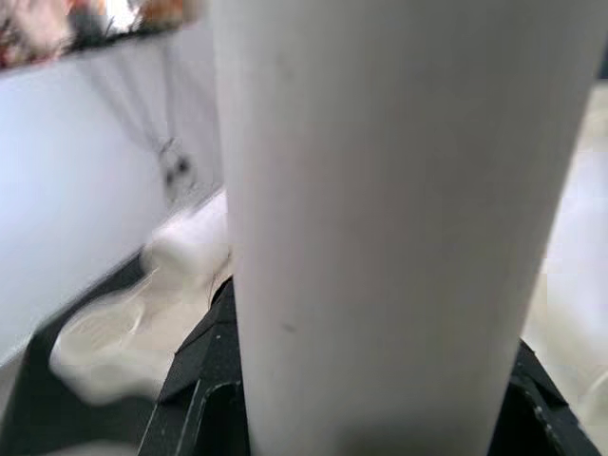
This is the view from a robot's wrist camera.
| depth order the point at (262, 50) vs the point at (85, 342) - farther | the point at (85, 342) |
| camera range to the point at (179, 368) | 0.06 m |
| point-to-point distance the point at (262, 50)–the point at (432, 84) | 0.02 m |
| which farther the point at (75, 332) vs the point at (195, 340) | the point at (75, 332) |
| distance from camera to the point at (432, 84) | 0.04 m |
